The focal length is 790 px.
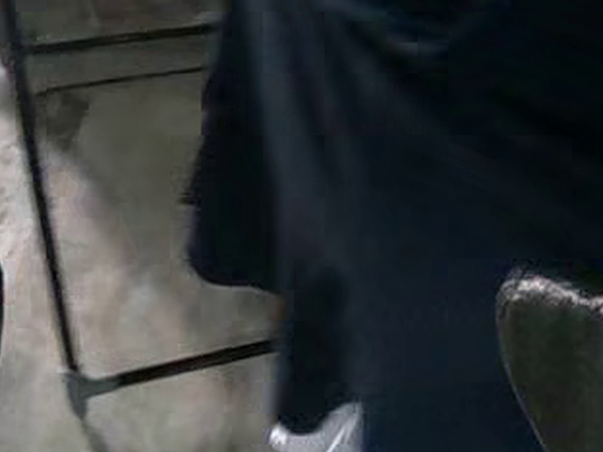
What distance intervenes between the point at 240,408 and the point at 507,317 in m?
0.794

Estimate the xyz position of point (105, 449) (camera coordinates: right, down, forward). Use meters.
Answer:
(-0.209, 0.239, 0.815)

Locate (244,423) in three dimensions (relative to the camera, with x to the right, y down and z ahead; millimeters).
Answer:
(-64, 217, 855)

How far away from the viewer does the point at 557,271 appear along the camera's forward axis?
0.095 m

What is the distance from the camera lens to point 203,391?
0.879m

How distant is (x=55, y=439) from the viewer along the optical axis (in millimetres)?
814

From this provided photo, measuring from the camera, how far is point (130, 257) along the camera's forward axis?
101.7 cm

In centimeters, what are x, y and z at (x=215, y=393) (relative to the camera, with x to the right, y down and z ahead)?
(-9.8, 18.9, 87.7)

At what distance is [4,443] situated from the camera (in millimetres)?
804

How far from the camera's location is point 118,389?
2.807ft

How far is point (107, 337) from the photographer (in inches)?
36.01

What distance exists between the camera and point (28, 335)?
899 mm

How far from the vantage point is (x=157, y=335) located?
946 millimetres
